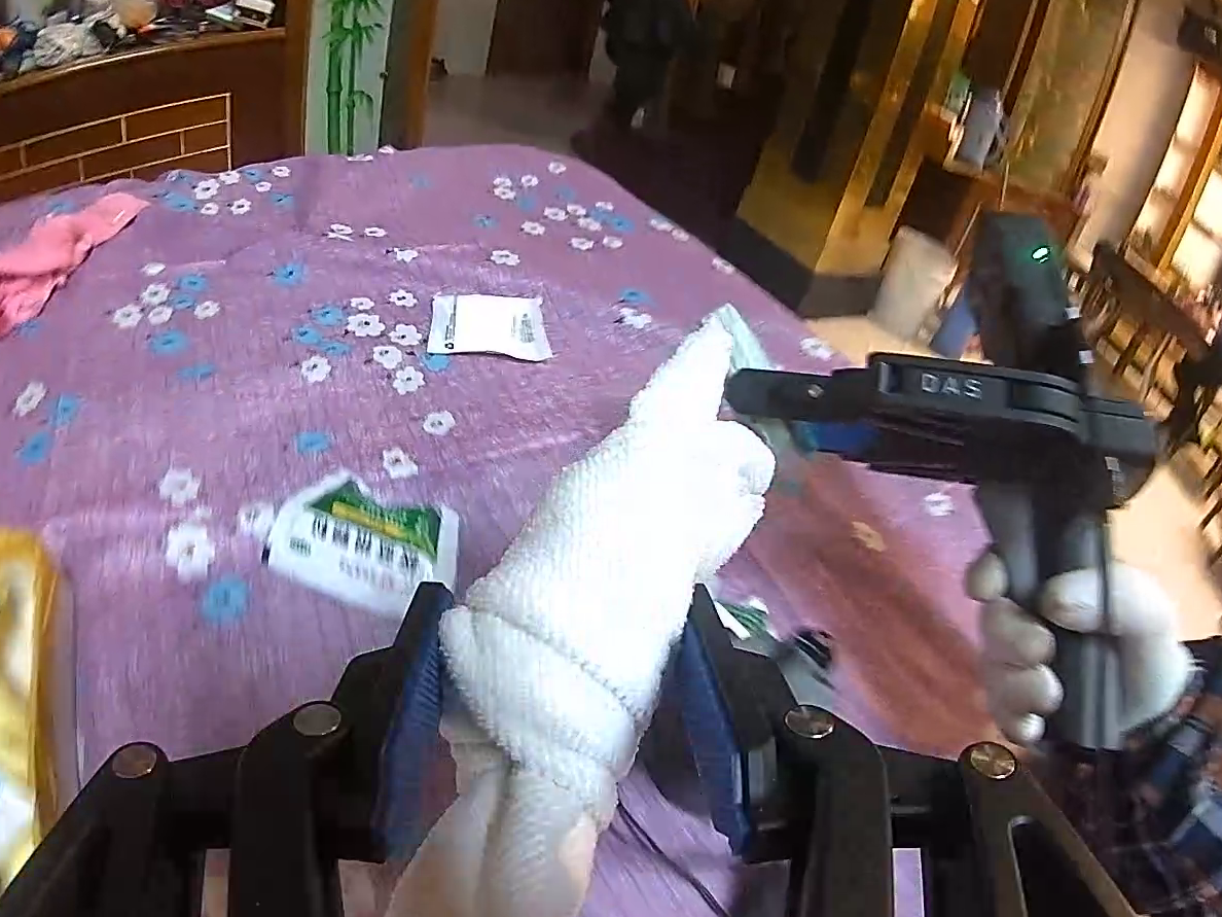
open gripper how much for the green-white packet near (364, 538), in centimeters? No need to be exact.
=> Approximately 5 cm.
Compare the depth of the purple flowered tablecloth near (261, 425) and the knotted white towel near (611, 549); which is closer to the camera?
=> The knotted white towel is closer.
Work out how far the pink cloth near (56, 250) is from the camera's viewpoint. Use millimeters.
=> The camera is 351 mm from the pink cloth near (56, 250).
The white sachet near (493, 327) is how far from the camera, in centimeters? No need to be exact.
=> 41 cm, roughly.
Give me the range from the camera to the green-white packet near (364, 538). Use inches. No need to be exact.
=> The depth is 10 in.
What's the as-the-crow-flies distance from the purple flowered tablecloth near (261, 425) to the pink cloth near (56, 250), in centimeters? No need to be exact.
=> Roughly 26 cm.
